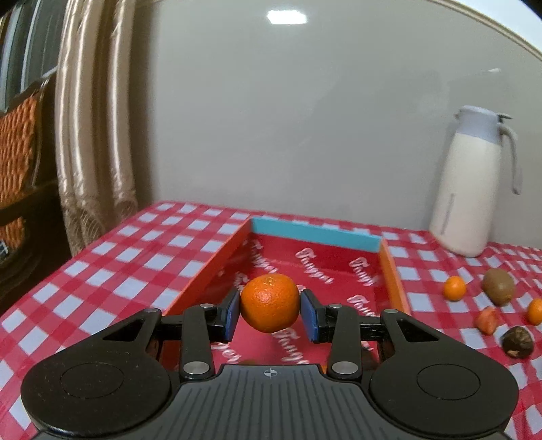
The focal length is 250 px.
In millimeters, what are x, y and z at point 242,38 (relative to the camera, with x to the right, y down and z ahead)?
(-58, -394, 395)

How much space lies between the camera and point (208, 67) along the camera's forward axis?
0.432 meters

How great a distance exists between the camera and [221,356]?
0.600 feet

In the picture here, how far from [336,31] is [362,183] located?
1.034 ft

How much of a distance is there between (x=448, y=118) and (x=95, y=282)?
2.128ft

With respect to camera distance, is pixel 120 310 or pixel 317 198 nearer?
pixel 120 310

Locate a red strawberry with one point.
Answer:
[487,320]

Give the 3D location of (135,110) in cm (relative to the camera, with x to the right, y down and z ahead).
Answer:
(-32.4, -29.6, 49.3)

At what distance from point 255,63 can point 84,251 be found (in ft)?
1.488

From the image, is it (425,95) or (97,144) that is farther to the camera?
(97,144)

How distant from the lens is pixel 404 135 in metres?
0.415

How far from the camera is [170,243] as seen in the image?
349 millimetres

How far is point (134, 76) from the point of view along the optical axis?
45.7 centimetres

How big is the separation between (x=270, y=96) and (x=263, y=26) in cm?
15.9

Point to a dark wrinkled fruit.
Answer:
(517, 342)

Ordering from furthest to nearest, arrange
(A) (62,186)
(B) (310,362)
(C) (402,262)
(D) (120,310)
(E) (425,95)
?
1. (A) (62,186)
2. (E) (425,95)
3. (C) (402,262)
4. (D) (120,310)
5. (B) (310,362)

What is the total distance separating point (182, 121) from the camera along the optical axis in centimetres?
49.0

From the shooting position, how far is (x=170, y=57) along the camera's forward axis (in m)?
0.431

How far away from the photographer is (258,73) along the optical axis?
1.389ft

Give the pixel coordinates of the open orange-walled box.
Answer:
[207,267]
